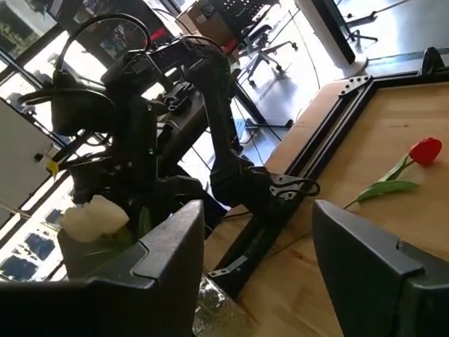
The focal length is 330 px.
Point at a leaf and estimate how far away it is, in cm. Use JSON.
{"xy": [382, 188], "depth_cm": 51.3}
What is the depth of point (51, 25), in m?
3.068
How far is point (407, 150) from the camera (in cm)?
54.4
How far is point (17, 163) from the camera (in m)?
2.586
